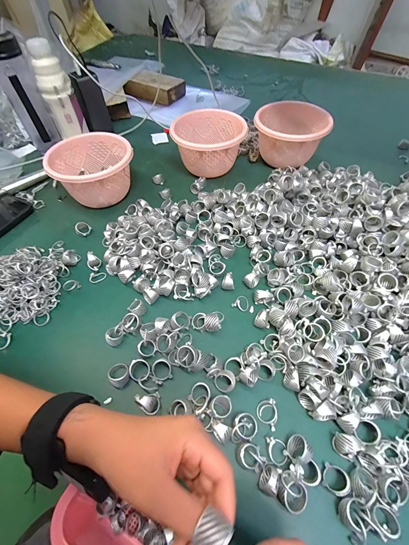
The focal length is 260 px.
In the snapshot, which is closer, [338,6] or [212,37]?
[338,6]

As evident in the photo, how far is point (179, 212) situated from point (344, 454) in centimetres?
39.8

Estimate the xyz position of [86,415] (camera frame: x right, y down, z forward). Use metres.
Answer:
(-0.085, 0.103, 0.185)

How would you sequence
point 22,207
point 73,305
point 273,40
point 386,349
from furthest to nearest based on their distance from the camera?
point 273,40
point 22,207
point 73,305
point 386,349

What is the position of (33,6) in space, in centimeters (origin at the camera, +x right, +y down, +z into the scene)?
(-51.4, -80.0, 77.0)

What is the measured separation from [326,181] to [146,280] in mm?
355

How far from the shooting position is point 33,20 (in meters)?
0.81

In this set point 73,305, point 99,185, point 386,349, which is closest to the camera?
point 386,349

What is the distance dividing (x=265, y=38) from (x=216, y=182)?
1.52m

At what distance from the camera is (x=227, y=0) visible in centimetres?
157.5

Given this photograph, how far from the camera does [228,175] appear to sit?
556 millimetres

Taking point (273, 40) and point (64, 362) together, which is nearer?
point (64, 362)

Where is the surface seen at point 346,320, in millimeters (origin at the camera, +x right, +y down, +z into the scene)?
(185, 62, 335)

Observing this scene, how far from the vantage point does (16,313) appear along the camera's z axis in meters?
0.36

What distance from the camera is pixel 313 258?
400 millimetres

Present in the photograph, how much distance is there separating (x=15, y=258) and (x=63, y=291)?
8.0 cm

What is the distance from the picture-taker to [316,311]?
34.0cm

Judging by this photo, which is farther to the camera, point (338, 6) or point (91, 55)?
point (338, 6)

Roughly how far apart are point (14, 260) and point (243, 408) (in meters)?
0.37

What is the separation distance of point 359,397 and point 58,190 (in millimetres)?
627

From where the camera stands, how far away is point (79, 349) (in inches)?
13.43

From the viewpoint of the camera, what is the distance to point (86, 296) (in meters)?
0.38

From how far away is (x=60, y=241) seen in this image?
0.44 meters
